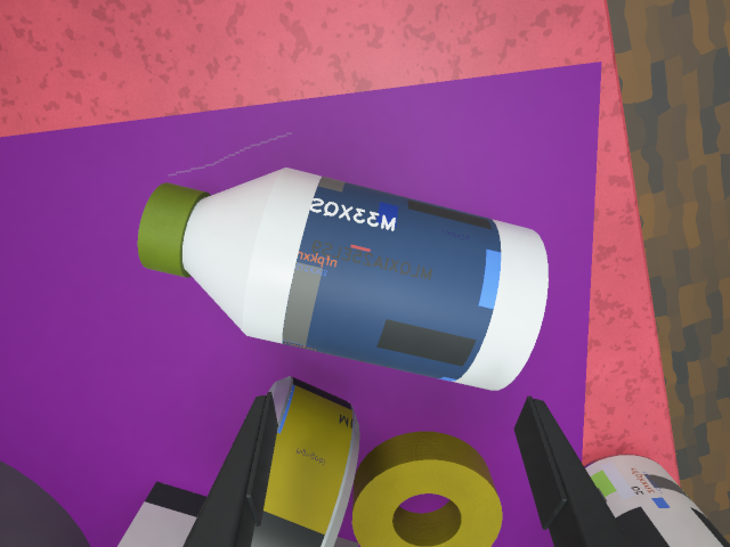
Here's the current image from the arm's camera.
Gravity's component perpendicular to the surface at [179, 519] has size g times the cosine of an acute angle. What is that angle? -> 90°
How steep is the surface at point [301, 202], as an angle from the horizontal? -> 53°
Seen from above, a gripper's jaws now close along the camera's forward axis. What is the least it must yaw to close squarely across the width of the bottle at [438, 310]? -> 14°
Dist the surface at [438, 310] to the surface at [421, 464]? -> 9.9 centimetres
